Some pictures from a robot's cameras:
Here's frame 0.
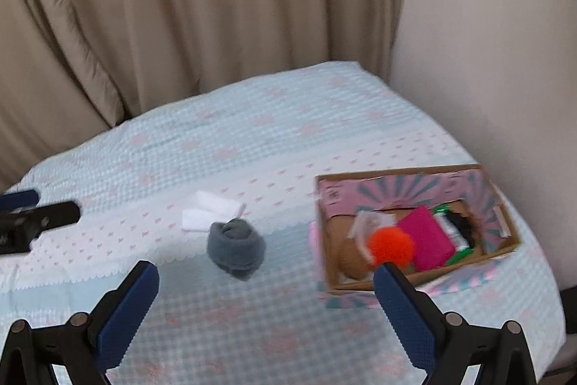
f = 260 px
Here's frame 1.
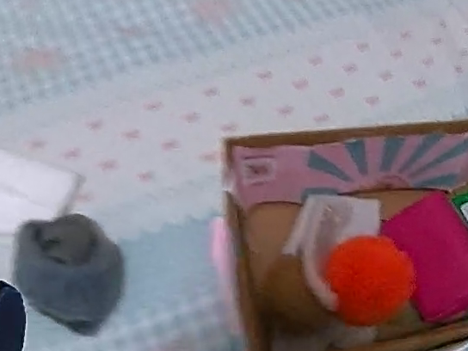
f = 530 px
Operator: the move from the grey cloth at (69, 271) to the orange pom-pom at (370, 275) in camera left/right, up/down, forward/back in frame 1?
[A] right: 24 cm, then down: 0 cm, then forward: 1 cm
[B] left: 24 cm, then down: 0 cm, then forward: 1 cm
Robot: A
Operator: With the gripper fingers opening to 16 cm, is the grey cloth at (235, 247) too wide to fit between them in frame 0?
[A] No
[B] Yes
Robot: A
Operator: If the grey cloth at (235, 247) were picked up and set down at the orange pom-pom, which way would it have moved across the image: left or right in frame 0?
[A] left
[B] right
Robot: B
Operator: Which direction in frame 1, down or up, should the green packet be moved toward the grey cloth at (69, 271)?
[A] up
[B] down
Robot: B
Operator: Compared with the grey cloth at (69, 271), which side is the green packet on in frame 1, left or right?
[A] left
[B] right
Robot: B
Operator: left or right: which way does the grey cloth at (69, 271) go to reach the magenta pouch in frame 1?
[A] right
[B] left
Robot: A
